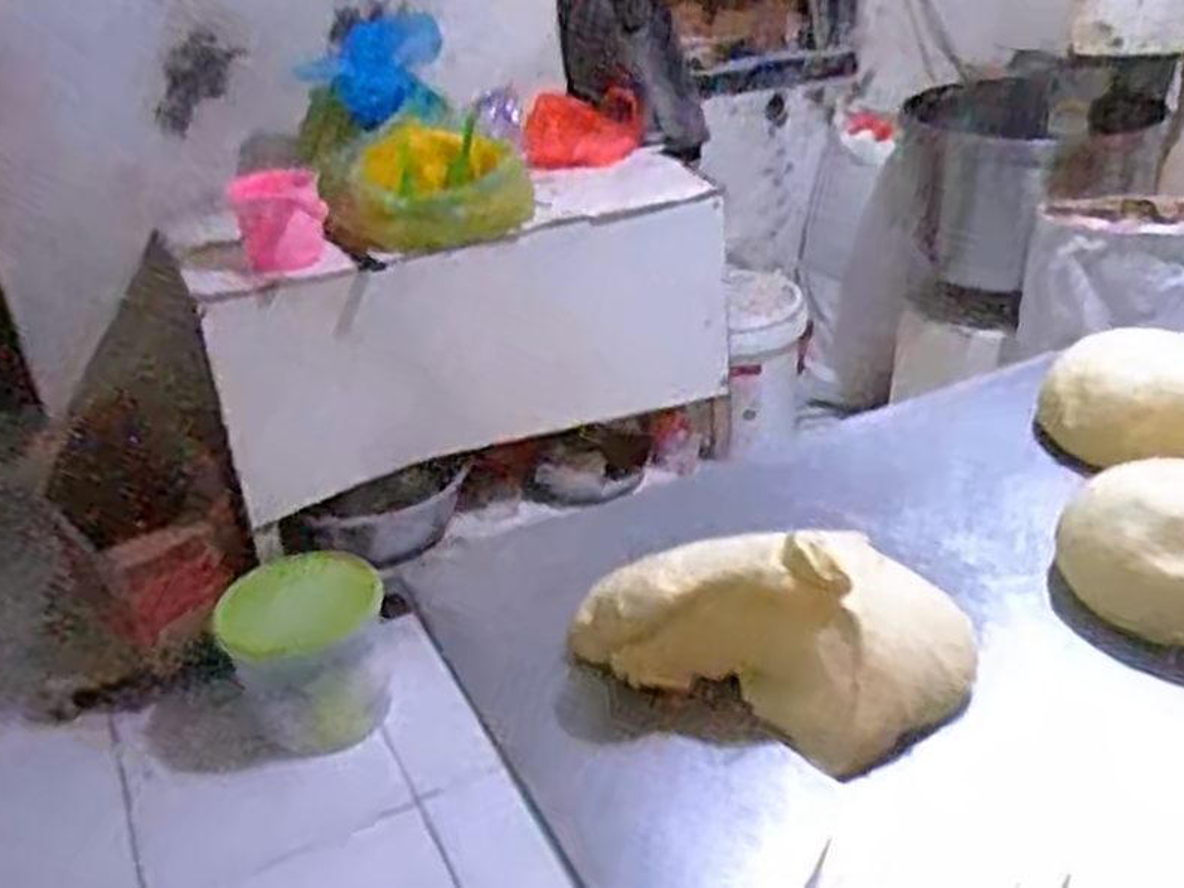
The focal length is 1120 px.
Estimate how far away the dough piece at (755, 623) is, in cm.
69.4
